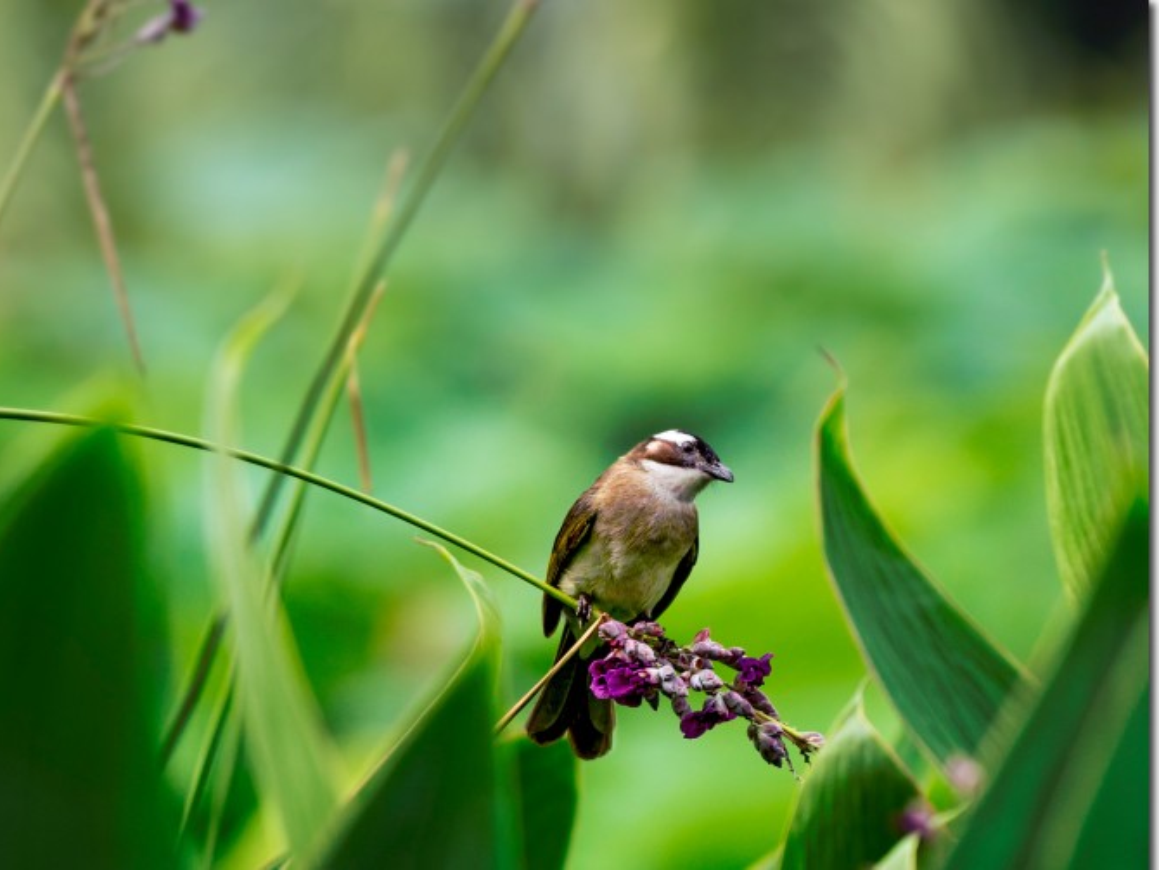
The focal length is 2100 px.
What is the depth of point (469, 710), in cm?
74.4
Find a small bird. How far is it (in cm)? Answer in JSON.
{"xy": [621, 568], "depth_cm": 110.0}
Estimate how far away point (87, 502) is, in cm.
71.0
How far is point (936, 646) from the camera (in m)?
0.983
